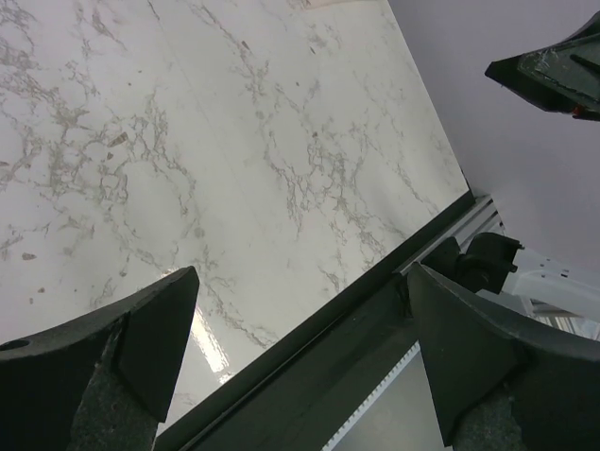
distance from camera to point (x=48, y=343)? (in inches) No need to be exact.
I'd estimate 3 in.
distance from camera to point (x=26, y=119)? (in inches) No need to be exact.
I'd estimate 14 in.
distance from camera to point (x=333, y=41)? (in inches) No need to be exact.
I'd estimate 25 in.
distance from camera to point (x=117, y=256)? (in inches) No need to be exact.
I'd estimate 15 in.
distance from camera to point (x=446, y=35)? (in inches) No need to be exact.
I'd estimate 31 in.
